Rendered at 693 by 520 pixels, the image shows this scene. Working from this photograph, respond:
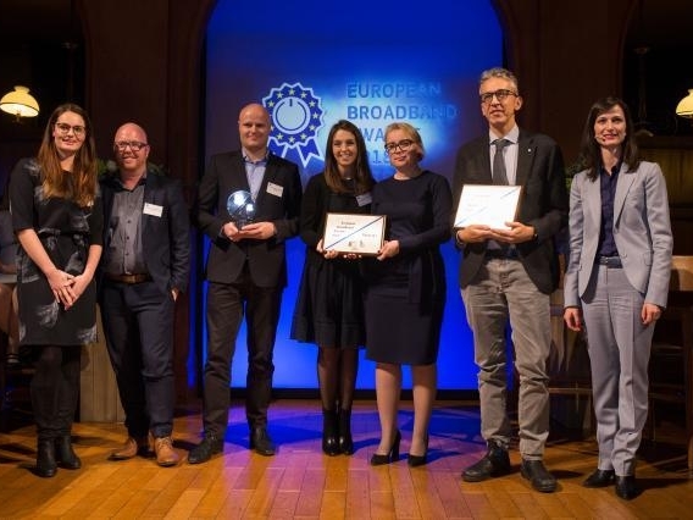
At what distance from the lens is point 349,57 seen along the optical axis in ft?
18.6

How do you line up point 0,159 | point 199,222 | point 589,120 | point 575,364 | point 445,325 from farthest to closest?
point 0,159, point 445,325, point 575,364, point 199,222, point 589,120

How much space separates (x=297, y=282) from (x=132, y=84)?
5.78 feet

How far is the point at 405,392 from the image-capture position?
559 cm

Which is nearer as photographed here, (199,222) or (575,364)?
(199,222)

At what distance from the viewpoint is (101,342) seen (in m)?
4.71

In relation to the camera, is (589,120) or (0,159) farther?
(0,159)

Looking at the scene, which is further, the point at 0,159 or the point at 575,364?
the point at 0,159

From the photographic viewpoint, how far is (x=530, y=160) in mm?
3282

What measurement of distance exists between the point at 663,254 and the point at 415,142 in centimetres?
120

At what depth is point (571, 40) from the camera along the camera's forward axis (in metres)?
5.32

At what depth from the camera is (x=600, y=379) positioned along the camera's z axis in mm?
3186

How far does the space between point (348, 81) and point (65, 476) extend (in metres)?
3.43

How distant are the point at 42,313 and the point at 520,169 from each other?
2.16m

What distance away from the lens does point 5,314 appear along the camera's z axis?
4898mm

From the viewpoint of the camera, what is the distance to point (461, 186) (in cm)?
344

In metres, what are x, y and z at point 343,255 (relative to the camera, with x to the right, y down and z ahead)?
(-0.01, -0.02, 3.62)

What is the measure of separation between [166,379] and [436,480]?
1.31 m

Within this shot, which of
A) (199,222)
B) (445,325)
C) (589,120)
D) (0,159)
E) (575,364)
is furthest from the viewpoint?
(0,159)

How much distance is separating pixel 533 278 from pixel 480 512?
96 centimetres

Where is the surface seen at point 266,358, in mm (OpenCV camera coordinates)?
(-396, 487, 3867)

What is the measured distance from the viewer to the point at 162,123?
5.30 m

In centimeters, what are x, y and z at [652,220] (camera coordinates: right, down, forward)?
(121, -16, 307)
